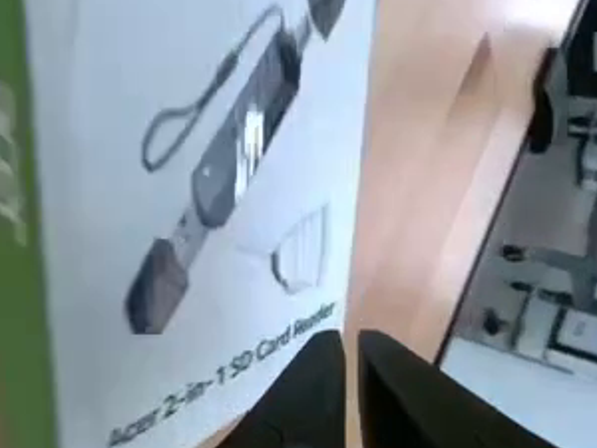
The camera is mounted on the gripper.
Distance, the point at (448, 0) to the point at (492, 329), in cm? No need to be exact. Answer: About 318 centimeters apart.
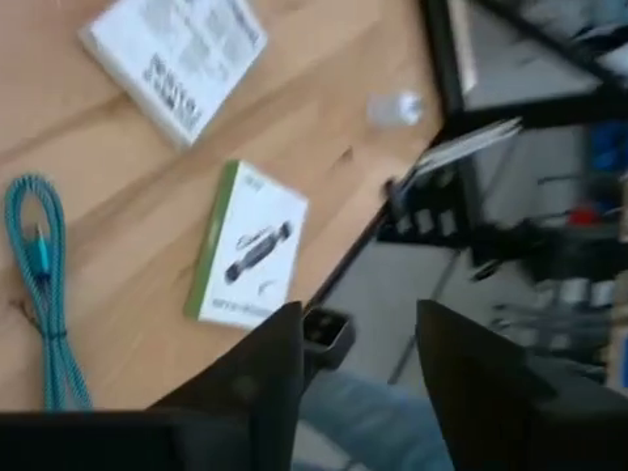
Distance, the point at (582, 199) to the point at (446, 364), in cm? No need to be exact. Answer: About 550 centimeters apart.
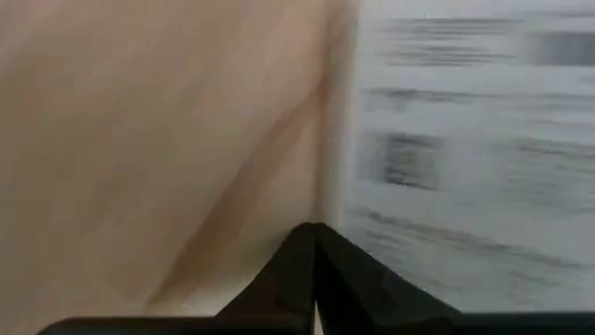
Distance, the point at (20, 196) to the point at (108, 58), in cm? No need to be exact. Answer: About 3 centimeters apart.
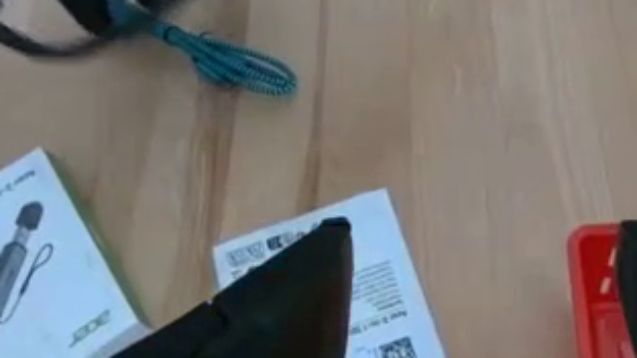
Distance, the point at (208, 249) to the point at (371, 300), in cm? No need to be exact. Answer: About 9 centimeters apart.
